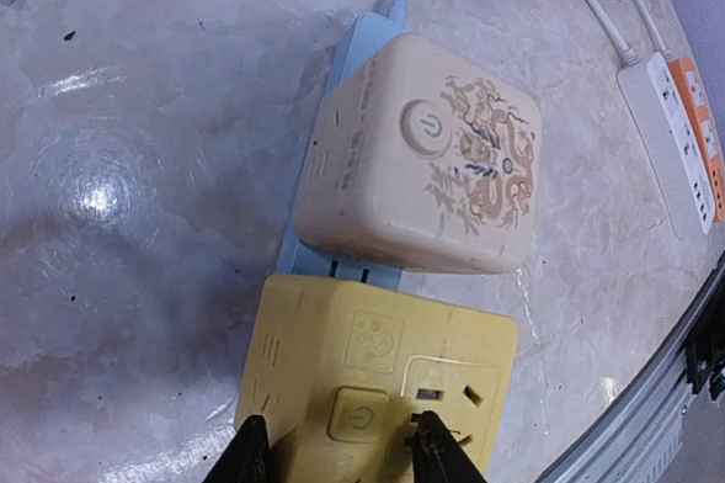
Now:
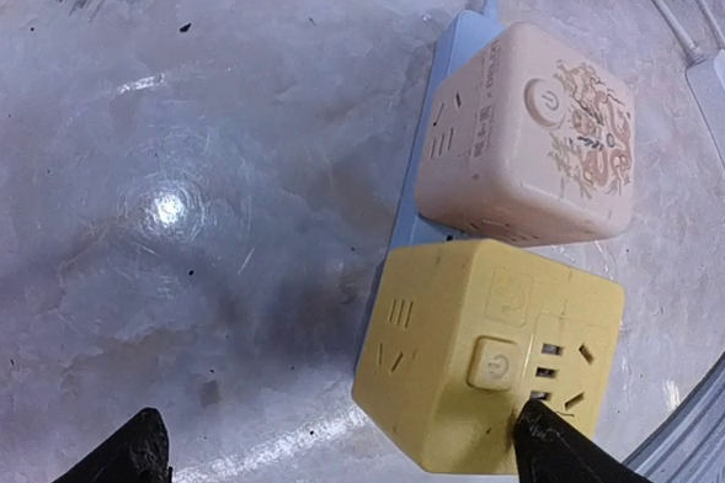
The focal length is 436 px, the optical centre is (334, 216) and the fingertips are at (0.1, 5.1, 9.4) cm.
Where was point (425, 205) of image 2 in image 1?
[302, 231]
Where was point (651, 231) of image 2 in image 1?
[571, 240]
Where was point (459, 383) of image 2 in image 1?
[320, 434]
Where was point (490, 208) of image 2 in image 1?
[361, 244]
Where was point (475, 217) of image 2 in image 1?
[353, 248]
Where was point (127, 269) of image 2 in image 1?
[11, 294]
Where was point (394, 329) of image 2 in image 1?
[265, 366]
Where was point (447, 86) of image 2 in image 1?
[330, 101]
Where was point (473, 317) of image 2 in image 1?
[331, 366]
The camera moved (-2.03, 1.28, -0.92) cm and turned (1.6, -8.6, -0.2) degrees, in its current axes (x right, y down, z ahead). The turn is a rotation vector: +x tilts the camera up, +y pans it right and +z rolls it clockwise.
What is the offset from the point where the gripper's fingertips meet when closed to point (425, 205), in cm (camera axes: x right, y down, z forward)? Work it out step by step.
In image 1: (302, 231)
Lens distortion: small
Without the rotation = (302, 231) rotated by (-1.6, 8.6, 0.2) degrees = (367, 243)
Parallax in x = 367 - 425 = -58 px
Pixels from centre = 367 - 334 = 33 px
Depth = (focal length * move right - pixels from centre * move ahead) / parallax = (436 * (-2.03) - 33 * (-0.92)) / (-58) = (-885.08 - (-30.36)) / (-58) = -854.72 / (-58) = 14.7 cm
Right of the camera = (x - centre x) * depth / focal length = (425 - 334) * 14.7 / 436 = 3.1 cm
Down from the camera = (y - centre y) * depth / focal length = (205 - 216) * 14.7 / 436 = -0.4 cm
From the fingertips = (right, down, depth) - fingertips = (3.1, -0.4, 14.7) - (0.1, 5.1, 9.4) = (3.0, -5.5, 5.3) cm
Between the fingers? no
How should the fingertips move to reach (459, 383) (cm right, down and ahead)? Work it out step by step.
In image 1: (320, 434)
Lens distortion: too large to triangulate
Depth by eye: about 9.3 cm
Right of the camera: about 2.9 cm
Down from the camera: about 3.9 cm
From the fingertips = (right, down, depth) - fingertips = (2.9, 3.9, 9.3) - (0.1, 5.1, 9.4) = (2.8, -1.2, -0.1) cm
Between the fingers? maybe
